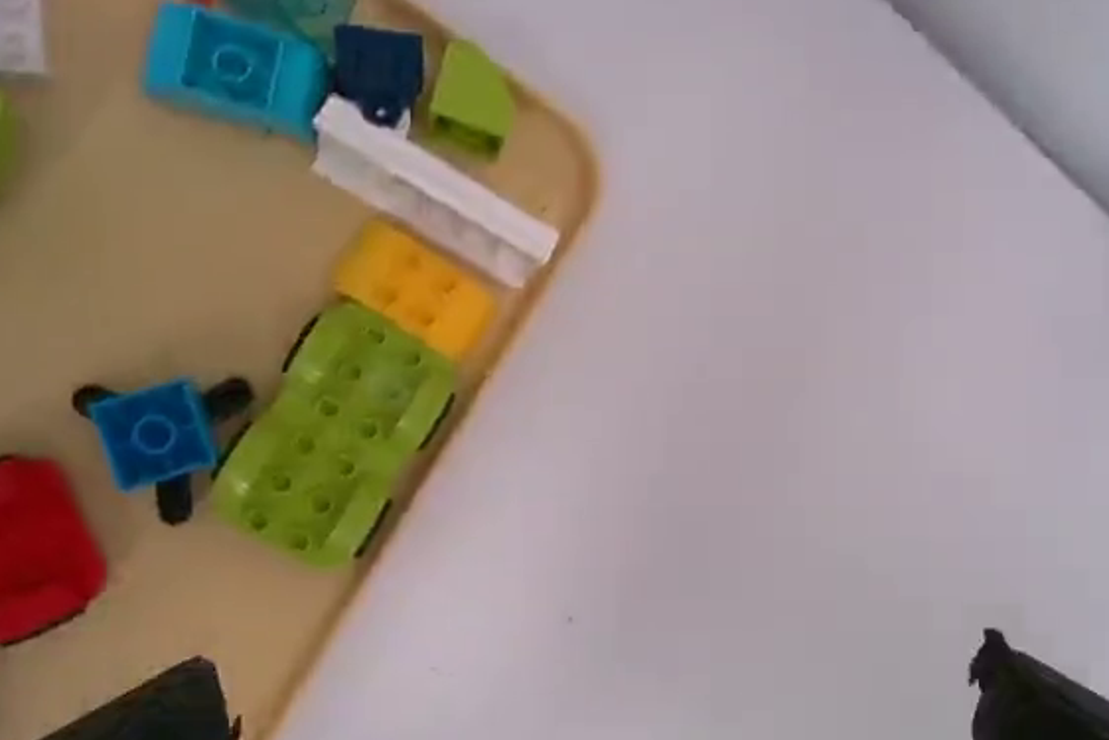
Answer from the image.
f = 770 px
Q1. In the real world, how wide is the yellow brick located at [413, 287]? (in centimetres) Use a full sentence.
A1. In reality, the yellow brick located at [413, 287] is 3.3 centimetres wide.

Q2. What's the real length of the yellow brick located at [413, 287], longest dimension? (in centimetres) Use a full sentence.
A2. The span of the yellow brick located at [413, 287] along its longest direction is 6.4 centimetres.

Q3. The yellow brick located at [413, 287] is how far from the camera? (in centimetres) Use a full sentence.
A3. From the viewpoint of this photo, the yellow brick located at [413, 287] is 30.4 centimetres away.

